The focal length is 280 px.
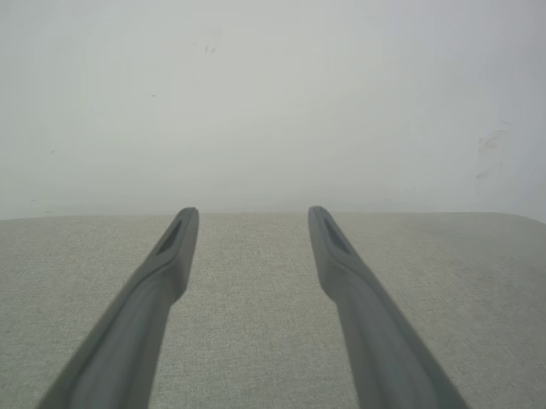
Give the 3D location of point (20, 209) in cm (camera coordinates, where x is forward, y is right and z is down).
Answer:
(58.0, -55.6, 1.1)

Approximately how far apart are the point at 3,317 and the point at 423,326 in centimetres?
39.2

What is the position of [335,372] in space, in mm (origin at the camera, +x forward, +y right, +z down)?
(228, 50, 135)

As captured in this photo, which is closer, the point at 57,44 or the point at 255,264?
the point at 255,264

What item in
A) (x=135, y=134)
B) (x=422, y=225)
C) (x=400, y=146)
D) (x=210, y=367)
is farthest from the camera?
(x=400, y=146)

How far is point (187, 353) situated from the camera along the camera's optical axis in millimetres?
228

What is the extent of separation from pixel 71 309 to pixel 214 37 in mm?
485

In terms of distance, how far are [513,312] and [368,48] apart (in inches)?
20.32

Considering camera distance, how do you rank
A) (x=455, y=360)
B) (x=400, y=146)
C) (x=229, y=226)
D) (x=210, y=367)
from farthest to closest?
1. (x=400, y=146)
2. (x=229, y=226)
3. (x=455, y=360)
4. (x=210, y=367)

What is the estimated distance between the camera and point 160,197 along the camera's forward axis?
0.62 meters

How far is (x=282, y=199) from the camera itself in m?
0.69

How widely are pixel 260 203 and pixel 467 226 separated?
0.42 metres

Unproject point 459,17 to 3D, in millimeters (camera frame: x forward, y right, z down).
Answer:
(576, 399, -399)

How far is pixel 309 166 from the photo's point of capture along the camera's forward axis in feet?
2.17

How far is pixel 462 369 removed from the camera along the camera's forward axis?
24.0 centimetres

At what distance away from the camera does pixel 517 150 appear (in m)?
0.76

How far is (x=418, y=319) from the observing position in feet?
0.93

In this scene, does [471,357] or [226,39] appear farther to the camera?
[226,39]

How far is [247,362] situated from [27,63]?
0.61 metres

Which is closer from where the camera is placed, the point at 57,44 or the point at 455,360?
the point at 455,360

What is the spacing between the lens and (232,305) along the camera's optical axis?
0.28 m

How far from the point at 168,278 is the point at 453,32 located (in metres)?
0.77

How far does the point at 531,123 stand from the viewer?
73.2 centimetres
